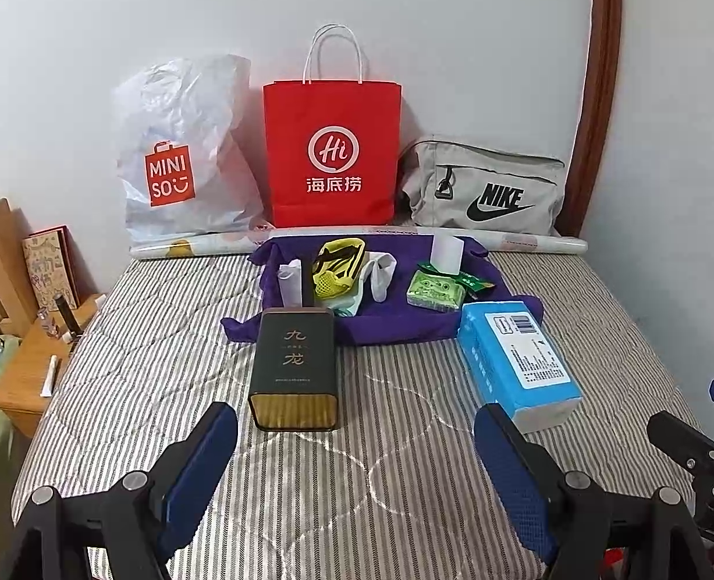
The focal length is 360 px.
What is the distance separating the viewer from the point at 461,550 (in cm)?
23.4

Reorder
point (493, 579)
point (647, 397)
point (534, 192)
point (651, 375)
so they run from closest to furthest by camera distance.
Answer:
point (493, 579) → point (647, 397) → point (651, 375) → point (534, 192)

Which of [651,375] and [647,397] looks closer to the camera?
[647,397]

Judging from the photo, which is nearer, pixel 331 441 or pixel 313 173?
pixel 331 441

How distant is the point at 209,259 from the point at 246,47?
1.343 ft

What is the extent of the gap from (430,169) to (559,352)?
1.287ft

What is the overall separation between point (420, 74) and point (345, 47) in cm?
15.7

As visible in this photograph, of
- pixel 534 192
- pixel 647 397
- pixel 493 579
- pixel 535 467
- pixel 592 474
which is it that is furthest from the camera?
pixel 534 192

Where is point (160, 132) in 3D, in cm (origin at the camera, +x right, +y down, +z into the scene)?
(-31.0, -25.6, 46.7)

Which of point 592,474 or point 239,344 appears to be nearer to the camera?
point 592,474

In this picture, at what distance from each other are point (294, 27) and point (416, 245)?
1.547ft

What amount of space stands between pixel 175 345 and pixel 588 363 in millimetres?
560

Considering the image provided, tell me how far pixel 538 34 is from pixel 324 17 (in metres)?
0.459

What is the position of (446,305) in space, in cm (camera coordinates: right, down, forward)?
(11.8, 1.9, 46.4)

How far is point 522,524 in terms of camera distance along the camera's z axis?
68 millimetres

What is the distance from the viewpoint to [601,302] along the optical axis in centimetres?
53.5

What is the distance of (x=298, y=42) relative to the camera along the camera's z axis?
54.7 centimetres

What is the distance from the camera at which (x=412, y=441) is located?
0.325 metres

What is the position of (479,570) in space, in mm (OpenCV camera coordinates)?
(103, 232, 218)

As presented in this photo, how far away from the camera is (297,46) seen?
551mm

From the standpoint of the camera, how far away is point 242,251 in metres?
0.574

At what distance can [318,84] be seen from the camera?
1.660ft

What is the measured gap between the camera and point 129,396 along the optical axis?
34.0 centimetres
